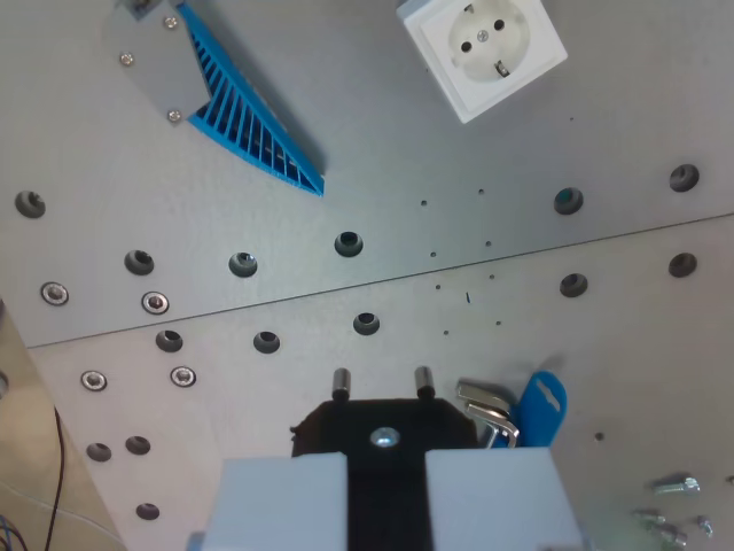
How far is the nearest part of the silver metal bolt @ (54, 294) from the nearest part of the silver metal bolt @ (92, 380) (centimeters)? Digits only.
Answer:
5.4
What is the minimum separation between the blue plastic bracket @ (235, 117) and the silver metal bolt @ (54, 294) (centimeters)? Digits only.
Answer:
15.9
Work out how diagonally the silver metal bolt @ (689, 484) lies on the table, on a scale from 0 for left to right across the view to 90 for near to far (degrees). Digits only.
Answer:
11
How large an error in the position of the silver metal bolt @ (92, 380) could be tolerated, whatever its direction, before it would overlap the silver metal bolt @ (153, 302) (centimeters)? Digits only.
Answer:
6.5
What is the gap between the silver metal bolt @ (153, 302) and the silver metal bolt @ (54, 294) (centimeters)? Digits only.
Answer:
4.7
